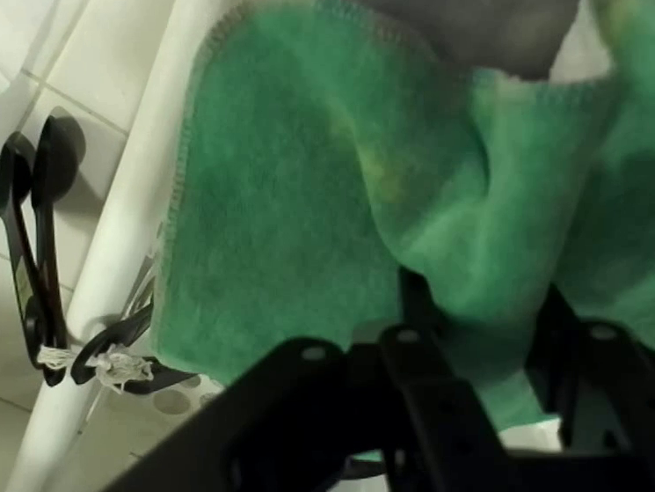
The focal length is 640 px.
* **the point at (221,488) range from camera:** 9.0 centimeters
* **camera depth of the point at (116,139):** 35.5 centimeters
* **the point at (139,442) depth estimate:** 46.6 centimeters
